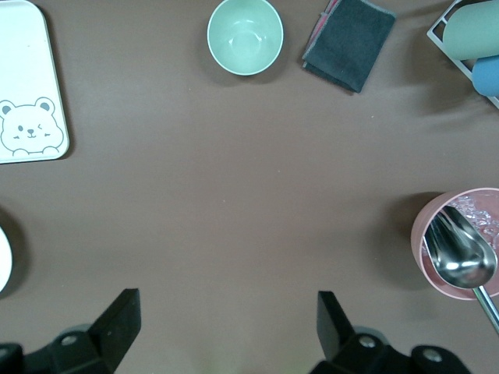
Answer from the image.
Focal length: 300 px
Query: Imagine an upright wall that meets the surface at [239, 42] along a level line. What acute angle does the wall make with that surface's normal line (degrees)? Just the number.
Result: 5
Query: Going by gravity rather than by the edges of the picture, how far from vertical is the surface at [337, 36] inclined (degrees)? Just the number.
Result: 84
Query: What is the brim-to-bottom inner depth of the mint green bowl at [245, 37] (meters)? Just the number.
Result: 0.029
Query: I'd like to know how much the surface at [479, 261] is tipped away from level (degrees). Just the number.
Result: 32
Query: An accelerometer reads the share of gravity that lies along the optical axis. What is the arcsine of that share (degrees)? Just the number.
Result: 80
